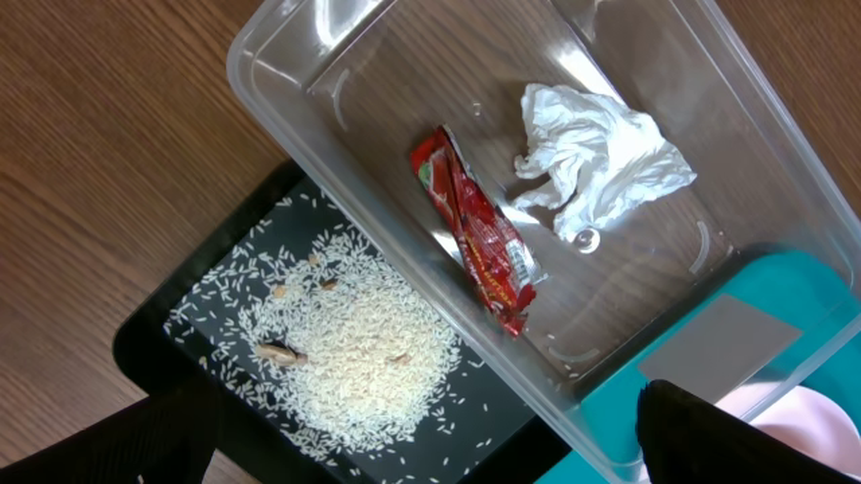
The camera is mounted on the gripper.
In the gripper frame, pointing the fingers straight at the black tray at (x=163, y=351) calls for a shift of 19.0 centimeters to the left and 13.0 centimeters down.
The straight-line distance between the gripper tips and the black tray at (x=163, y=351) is 28.5 centimeters.
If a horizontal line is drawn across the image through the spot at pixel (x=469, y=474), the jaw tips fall above it.
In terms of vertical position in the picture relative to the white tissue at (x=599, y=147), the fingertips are further down.
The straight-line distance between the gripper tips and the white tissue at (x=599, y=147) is 19.8 centimeters.
